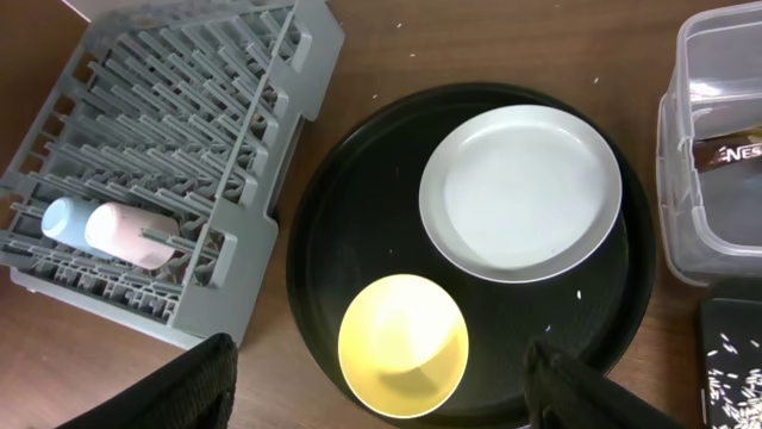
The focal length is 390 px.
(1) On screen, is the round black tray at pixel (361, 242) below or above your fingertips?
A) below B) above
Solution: B) above
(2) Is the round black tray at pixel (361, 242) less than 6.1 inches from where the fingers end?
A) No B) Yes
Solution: A) No
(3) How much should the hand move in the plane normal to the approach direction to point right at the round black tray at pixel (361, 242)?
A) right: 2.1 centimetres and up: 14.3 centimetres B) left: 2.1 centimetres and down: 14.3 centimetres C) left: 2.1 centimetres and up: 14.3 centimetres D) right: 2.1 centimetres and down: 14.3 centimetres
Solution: B) left: 2.1 centimetres and down: 14.3 centimetres
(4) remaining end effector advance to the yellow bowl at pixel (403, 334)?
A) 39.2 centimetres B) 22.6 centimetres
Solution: B) 22.6 centimetres
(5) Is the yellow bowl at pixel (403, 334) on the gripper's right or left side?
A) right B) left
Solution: A) right
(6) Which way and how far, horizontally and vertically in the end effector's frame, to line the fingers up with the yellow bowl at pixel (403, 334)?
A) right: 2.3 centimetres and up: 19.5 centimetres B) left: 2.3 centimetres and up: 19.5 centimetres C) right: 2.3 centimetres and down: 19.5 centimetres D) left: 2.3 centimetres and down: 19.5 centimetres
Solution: C) right: 2.3 centimetres and down: 19.5 centimetres
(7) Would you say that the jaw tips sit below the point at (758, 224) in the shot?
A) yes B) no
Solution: A) yes
